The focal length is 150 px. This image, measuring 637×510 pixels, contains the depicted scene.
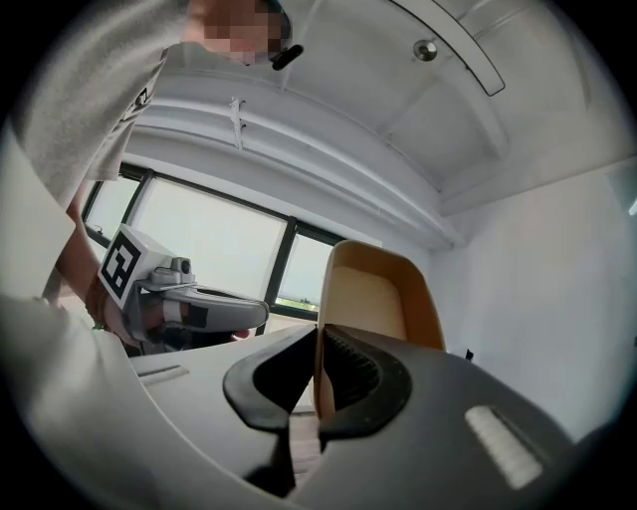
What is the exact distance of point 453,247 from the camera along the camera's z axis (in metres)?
1.608

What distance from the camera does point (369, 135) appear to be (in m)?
1.635

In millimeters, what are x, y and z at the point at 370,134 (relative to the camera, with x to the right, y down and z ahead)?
(670, -1542, 1644)

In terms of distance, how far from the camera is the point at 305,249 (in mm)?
1676

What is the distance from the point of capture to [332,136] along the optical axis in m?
1.424

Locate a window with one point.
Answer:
[215,245]

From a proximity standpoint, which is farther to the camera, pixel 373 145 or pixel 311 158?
pixel 373 145

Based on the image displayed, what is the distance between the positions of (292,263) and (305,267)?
0.156 meters

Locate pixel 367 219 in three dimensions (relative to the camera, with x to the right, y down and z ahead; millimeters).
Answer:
(488, -321, 1487)

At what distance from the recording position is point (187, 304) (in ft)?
0.331

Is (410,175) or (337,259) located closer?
(337,259)

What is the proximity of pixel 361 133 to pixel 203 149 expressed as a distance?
5.828 ft

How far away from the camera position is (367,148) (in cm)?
159.1

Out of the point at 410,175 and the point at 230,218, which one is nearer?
the point at 230,218

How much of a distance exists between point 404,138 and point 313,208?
5.867 ft

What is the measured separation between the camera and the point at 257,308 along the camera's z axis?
138 millimetres

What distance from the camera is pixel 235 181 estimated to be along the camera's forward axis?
40.78 inches

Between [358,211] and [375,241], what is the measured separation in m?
0.375
